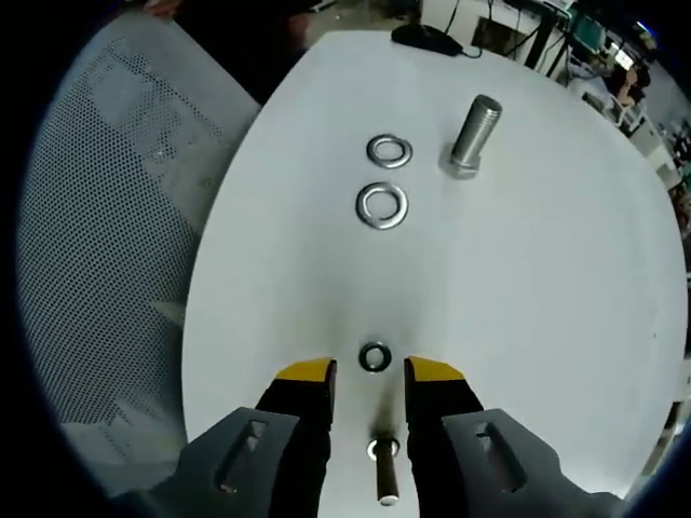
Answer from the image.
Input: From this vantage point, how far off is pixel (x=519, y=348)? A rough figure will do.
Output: 12 centimeters
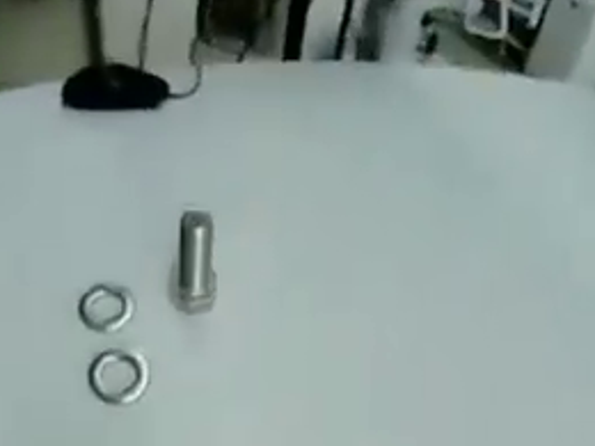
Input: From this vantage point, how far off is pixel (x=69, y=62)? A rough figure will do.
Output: 224 centimeters
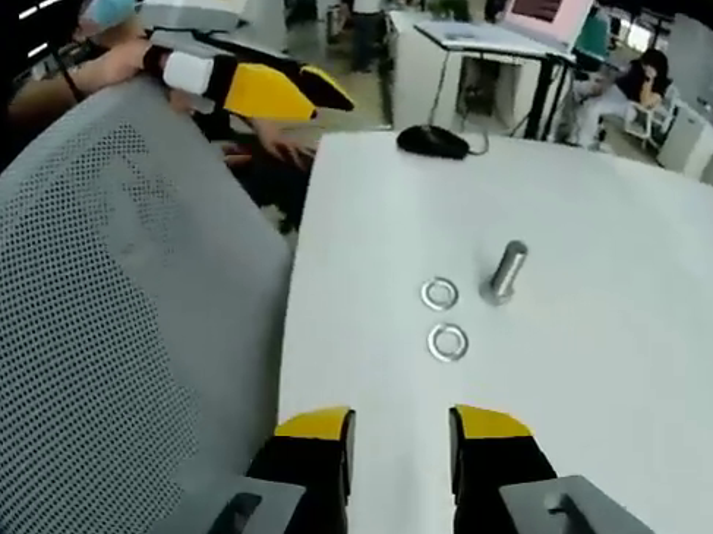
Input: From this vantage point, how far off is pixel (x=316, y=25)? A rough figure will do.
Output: 367 centimeters
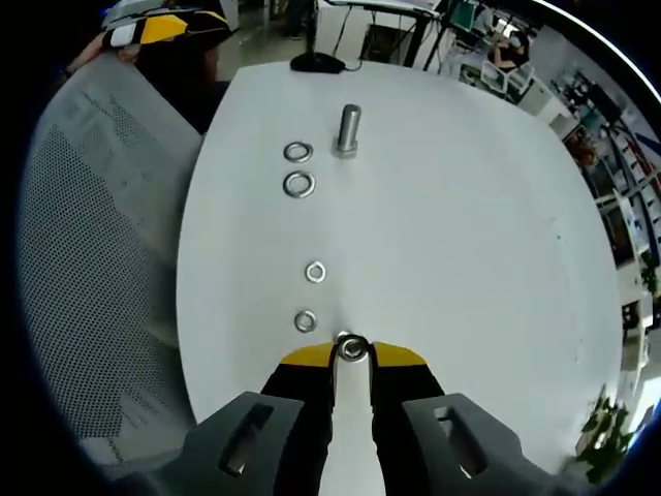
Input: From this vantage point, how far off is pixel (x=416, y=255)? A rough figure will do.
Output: 21 centimeters
